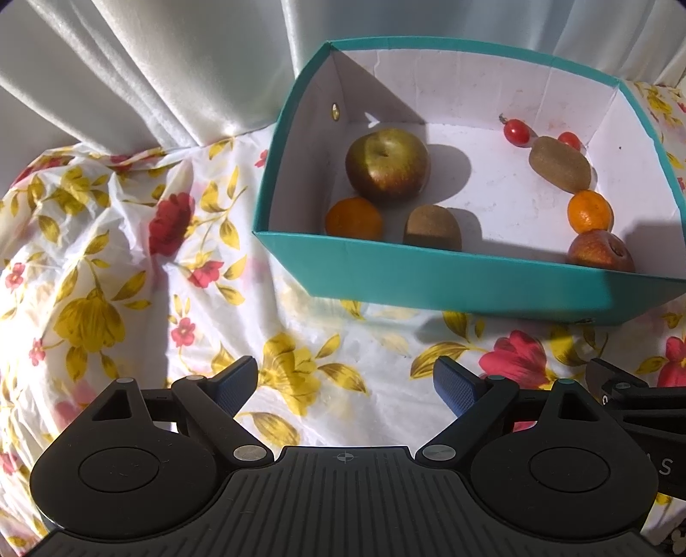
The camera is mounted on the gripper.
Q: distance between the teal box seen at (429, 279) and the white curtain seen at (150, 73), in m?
approx 0.315 meters

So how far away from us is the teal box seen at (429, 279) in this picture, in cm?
Somewhere near 17.5 centimeters.

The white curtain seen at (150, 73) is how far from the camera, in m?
The depth is 0.222 meters.

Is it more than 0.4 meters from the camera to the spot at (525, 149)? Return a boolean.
false

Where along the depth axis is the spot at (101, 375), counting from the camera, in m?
Roughly 0.235 meters from the viewpoint.

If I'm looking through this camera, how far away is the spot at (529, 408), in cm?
It's 7.9 centimeters away.

